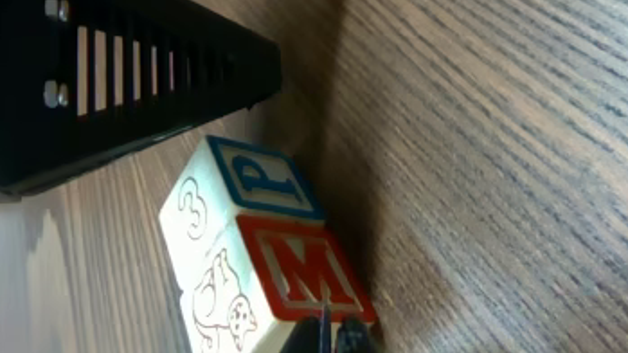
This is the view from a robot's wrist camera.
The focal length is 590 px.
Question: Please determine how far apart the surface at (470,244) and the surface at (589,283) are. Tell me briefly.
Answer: Around 2.6 centimeters.

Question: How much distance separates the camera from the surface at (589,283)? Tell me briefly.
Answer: About 10.1 centimeters from the camera.

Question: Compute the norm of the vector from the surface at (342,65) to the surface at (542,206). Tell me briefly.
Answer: Somewhere around 7.4 centimeters.

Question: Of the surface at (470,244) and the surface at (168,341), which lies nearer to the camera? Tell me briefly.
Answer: The surface at (470,244), I think.

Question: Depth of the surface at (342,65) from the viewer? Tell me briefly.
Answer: About 16.4 centimeters from the camera.

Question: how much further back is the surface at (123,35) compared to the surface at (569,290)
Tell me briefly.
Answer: Roughly 4.7 centimeters.

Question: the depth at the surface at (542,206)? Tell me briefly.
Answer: Maybe 11.0 centimeters.

